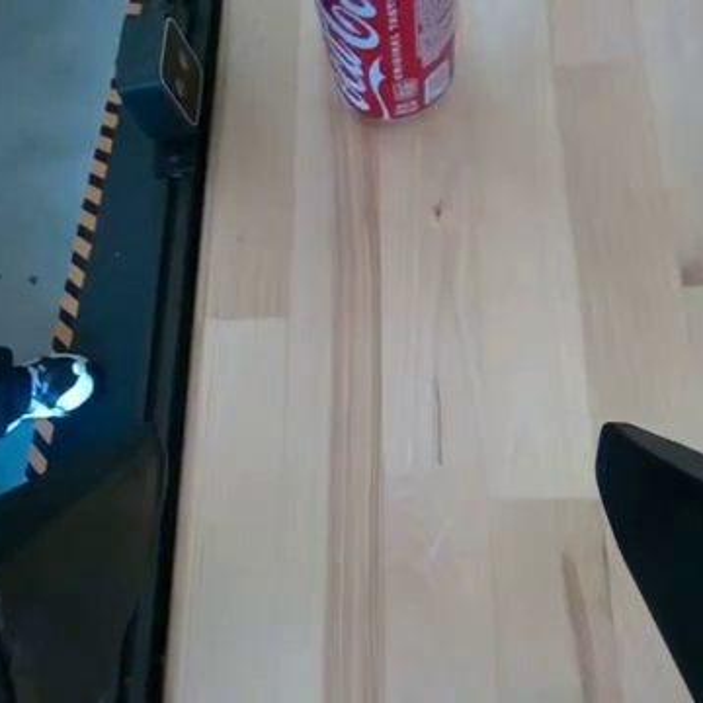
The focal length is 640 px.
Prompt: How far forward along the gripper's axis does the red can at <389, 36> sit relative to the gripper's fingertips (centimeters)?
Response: 22.9 cm.

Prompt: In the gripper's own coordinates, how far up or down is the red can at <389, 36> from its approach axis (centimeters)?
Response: Up 9.0 cm.

